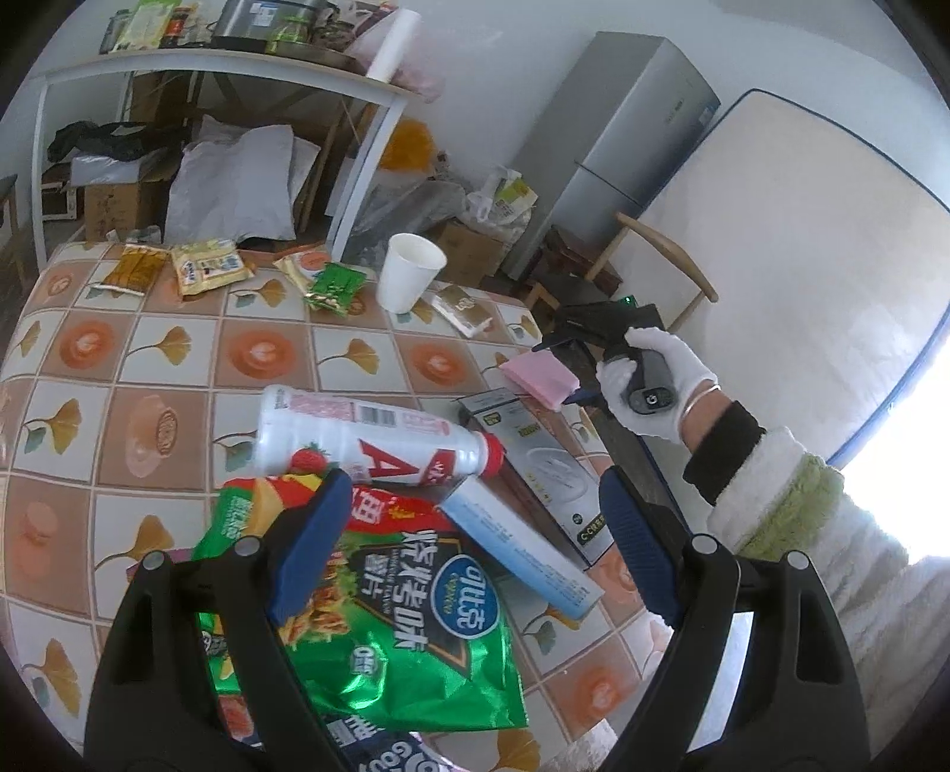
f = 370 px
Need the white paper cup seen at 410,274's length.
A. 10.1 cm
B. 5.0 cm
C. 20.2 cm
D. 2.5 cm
A. 10.1 cm

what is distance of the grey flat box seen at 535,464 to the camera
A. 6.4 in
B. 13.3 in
B. 13.3 in

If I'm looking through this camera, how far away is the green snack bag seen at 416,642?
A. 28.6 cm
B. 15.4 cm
B. 15.4 cm

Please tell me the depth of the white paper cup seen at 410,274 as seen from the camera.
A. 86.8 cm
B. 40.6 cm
B. 40.6 cm

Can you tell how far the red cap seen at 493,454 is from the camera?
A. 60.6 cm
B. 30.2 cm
B. 30.2 cm

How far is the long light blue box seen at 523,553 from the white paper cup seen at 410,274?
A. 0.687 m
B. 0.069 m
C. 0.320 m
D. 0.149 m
C. 0.320 m

